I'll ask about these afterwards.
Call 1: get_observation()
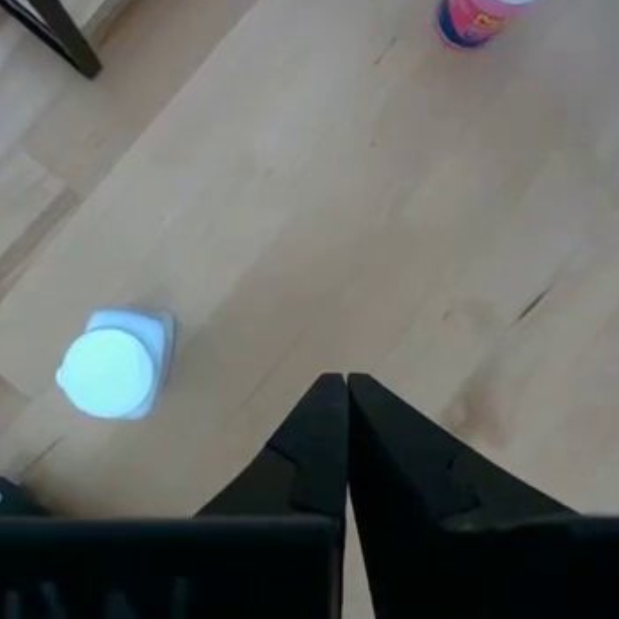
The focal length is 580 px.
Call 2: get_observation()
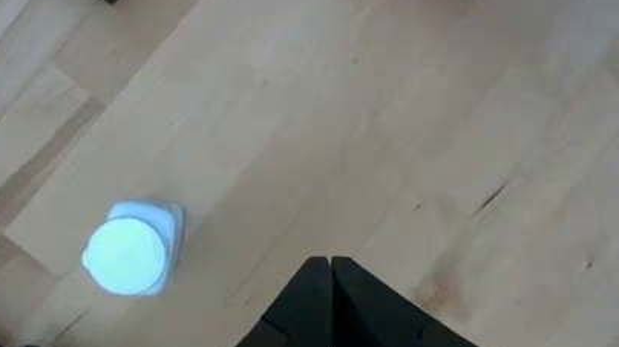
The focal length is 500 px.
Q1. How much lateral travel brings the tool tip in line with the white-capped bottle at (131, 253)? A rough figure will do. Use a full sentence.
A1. The lateral offset of the white-capped bottle at (131, 253) from the gripper fingertips is 8 centimetres left.

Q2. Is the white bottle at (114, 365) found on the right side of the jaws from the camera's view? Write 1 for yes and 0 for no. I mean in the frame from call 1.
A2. 0

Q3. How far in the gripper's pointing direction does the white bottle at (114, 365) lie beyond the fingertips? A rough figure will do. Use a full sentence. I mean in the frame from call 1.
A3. The white bottle at (114, 365) lies ahead of the gripper tips, along the gripper axis, by 13 centimetres.

